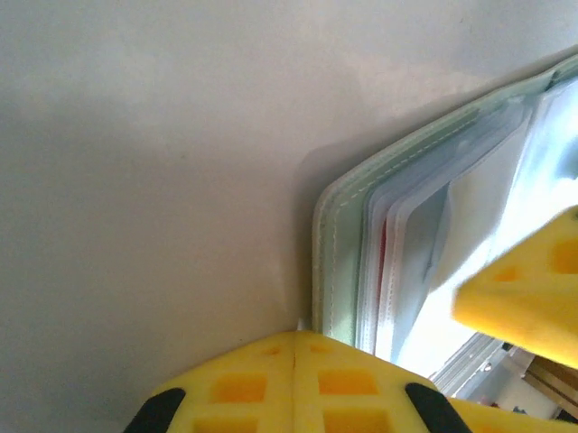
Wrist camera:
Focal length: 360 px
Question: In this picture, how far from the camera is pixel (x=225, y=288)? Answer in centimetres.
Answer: 7.0 centimetres

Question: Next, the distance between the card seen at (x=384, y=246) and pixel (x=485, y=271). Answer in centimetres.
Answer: 3.8 centimetres

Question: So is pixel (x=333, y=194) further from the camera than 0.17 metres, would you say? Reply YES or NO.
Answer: NO

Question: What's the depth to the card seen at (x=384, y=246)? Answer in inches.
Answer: 3.3 inches

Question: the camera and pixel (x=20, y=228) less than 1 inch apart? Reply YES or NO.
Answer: NO

